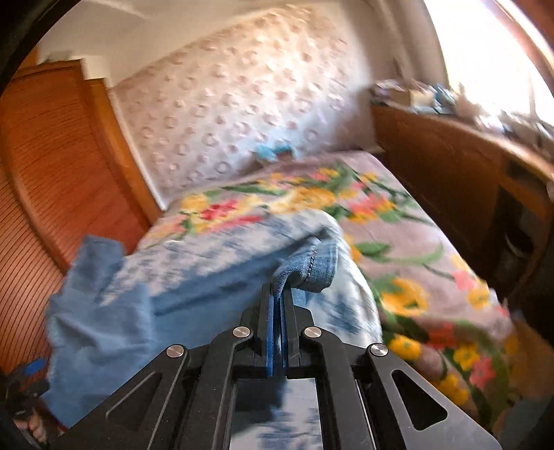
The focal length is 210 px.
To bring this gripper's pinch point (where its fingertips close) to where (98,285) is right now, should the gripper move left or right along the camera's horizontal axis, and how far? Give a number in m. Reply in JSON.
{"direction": "left", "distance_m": 0.426}

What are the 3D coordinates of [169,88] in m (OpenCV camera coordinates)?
(-0.983, -1.436, 1.552)

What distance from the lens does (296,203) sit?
1.070m

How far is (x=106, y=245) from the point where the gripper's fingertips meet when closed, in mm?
575

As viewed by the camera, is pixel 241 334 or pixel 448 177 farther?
pixel 448 177

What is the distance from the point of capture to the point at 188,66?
4.725 feet

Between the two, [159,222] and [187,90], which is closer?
[159,222]

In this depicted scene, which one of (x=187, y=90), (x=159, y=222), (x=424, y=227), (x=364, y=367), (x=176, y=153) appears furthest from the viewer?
(x=176, y=153)

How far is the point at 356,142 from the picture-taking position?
5.981 feet

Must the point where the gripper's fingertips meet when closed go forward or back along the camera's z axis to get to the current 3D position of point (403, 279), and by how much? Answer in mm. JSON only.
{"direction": "forward", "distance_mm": 414}

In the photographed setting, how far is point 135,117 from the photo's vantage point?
5.498 ft

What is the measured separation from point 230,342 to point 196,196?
156.5 centimetres

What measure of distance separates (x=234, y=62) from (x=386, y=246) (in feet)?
6.291

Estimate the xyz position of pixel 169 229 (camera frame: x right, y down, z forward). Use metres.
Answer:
(-0.599, -0.060, 1.176)

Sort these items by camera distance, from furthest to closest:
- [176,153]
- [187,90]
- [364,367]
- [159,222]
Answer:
1. [176,153]
2. [187,90]
3. [159,222]
4. [364,367]

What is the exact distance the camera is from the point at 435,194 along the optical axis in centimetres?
106.7

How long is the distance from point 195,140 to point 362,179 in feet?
5.200

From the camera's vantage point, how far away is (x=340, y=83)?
1535 millimetres

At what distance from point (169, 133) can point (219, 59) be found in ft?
2.847

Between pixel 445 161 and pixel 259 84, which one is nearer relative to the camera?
pixel 445 161

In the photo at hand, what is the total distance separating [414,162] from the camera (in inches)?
47.79

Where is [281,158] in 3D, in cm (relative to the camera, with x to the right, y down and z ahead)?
(7.5, -74.4, 190.2)

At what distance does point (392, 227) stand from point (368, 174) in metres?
0.526

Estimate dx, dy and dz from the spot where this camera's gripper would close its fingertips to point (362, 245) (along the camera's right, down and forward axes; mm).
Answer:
(308, -16, 588)

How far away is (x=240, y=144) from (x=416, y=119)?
1.519m

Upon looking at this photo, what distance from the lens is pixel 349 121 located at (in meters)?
1.725

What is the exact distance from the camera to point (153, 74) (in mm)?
1438
